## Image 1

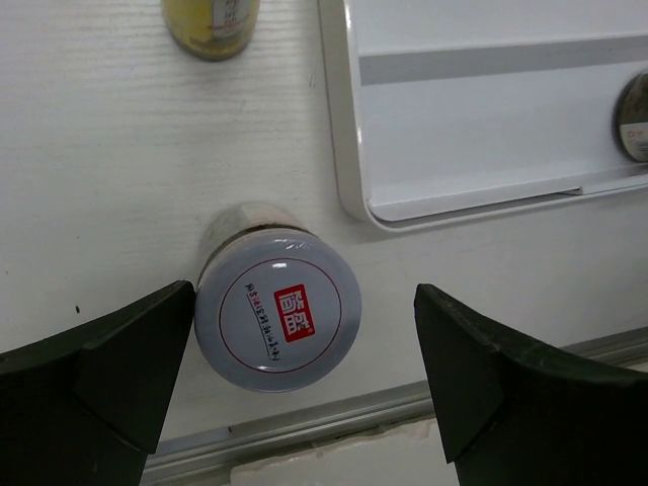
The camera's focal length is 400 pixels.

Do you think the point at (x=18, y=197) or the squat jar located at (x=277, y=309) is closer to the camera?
The squat jar located at (x=277, y=309)
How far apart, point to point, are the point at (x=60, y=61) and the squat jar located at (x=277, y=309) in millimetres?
~161 millimeters
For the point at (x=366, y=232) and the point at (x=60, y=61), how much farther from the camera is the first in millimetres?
~60 millimeters
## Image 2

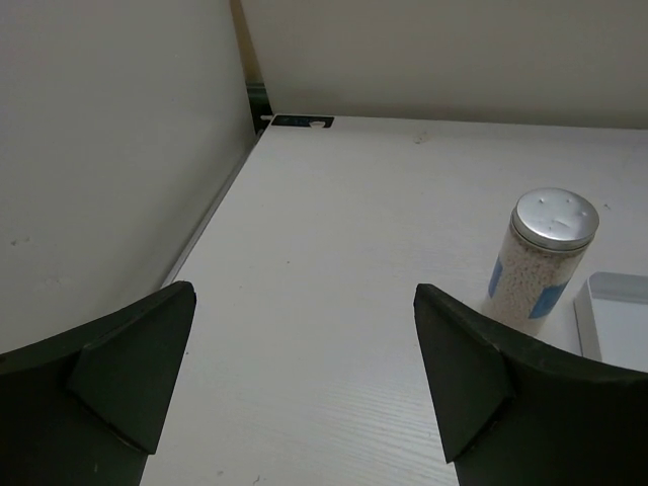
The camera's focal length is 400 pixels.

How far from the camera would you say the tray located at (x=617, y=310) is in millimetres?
~391 millimeters
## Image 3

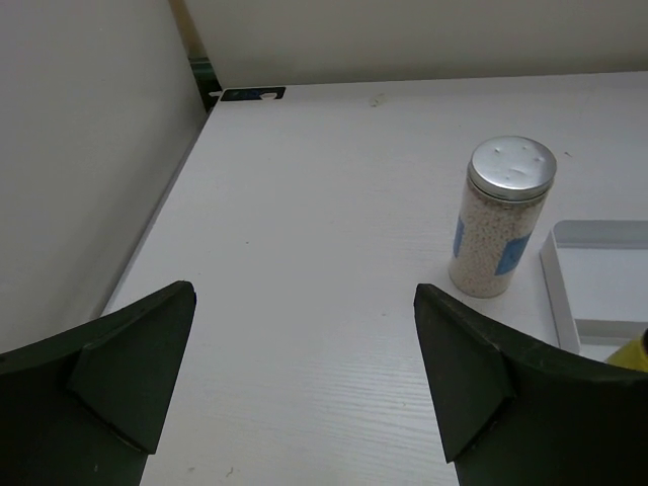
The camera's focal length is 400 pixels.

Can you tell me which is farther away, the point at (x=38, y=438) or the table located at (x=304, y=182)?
The table located at (x=304, y=182)
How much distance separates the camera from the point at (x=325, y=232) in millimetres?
~461 millimeters
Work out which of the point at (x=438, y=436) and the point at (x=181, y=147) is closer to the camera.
The point at (x=438, y=436)
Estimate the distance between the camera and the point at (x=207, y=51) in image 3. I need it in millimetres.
~656 millimeters
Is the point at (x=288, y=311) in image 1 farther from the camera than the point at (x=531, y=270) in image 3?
No
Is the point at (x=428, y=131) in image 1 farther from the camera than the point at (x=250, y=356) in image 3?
No
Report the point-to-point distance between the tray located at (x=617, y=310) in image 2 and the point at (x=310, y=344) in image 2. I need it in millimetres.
~309 millimeters
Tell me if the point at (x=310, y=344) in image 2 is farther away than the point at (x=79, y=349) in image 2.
Yes
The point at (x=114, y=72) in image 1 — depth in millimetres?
~193 millimeters
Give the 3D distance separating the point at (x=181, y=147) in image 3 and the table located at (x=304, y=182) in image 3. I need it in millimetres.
~257 millimeters
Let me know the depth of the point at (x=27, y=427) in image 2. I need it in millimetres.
~67 millimeters
